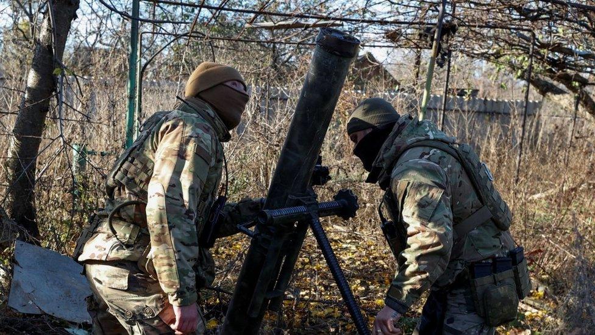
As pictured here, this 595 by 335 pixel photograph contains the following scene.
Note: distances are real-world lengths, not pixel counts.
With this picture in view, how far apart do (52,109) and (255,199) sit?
2813 millimetres

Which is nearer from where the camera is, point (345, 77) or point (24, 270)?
point (345, 77)

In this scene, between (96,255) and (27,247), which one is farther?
(27,247)

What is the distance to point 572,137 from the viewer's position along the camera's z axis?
28.1ft

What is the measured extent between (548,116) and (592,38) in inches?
113

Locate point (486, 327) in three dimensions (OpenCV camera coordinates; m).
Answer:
(1.01, 0.86, 2.92)

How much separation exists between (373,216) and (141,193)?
4.58 m

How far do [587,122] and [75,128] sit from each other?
1049 cm

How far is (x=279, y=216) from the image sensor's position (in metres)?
2.43

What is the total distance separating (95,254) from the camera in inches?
105

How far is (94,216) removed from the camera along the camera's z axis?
2.92 m

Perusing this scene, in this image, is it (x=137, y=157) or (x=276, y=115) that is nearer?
(x=137, y=157)

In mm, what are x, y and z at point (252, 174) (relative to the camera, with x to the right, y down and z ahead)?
(-522, 84, 6285)

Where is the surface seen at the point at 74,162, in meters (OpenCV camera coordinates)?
(-2.10, -0.05, 5.14)

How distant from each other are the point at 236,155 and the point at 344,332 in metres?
2.46

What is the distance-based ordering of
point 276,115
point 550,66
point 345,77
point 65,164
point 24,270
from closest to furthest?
point 345,77
point 24,270
point 65,164
point 276,115
point 550,66

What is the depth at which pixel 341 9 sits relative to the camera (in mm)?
6398

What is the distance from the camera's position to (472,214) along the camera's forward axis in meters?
2.85

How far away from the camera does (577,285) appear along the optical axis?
4375 millimetres

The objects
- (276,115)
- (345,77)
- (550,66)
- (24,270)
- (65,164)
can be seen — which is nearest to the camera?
(345,77)

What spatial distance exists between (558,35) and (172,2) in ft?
16.5

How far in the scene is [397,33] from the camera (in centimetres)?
725

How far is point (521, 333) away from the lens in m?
4.47
